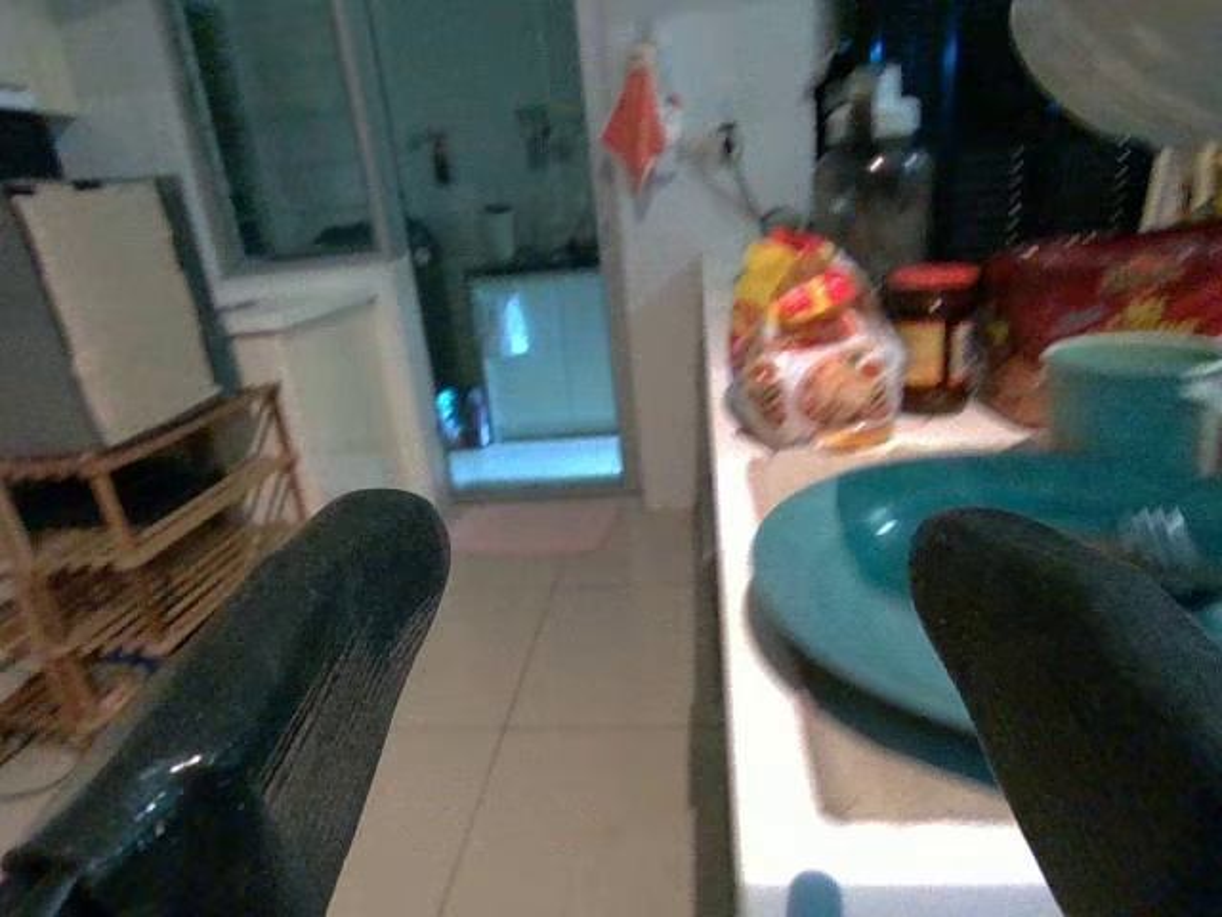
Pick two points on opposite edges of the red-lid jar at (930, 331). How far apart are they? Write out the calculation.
Real size ~ 11.2 cm
Edge pixels: (928, 411), (933, 264)
Apparent size = sqrt((933 - 928)**2 + (411 - 264)**2) = 147 px
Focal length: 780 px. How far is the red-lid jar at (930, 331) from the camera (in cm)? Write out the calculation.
Distance = focal length * real size / apparent size = 780 * 11.2 / 147 = 59.4 cm
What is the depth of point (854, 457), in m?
0.535
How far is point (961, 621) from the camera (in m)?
0.090
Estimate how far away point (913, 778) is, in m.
0.250
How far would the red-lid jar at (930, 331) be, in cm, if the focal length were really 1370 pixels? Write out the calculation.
Distance = focal length * real size / apparent size = 1370 * 11.2 / 147 = 104.4 cm
